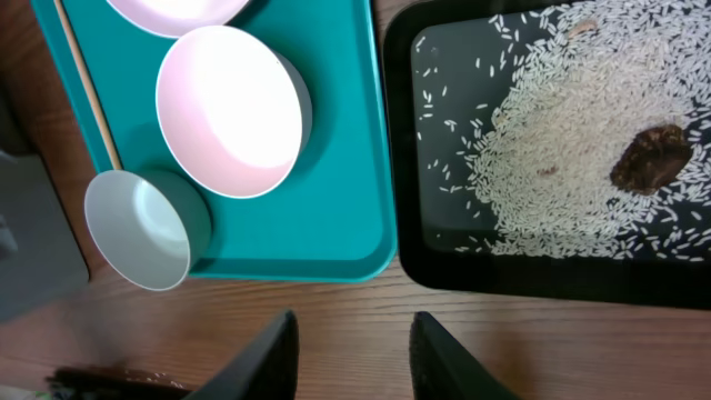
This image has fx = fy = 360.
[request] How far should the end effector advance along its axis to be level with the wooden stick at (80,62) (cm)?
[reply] 29 centimetres.
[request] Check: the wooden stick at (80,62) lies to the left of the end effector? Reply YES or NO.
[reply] YES.
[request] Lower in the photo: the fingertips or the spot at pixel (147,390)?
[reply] The spot at pixel (147,390).
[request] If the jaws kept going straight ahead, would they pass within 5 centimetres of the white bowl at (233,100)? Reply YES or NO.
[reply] NO.
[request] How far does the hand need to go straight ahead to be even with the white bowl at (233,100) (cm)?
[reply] 22 centimetres.
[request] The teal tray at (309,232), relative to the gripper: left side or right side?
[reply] Left.
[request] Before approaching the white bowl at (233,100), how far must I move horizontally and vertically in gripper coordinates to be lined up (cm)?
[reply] 10 centimetres to the left, then 2 centimetres up.
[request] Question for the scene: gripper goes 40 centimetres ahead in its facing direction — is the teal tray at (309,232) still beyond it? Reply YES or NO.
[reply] NO.
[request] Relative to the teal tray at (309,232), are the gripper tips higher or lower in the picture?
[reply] Lower.
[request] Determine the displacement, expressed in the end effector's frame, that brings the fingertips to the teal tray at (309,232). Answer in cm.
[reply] 4 centimetres to the left, then 9 centimetres down, then 21 centimetres forward.
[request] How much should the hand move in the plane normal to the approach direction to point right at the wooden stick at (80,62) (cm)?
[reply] 26 centimetres to the left, then 5 centimetres up.
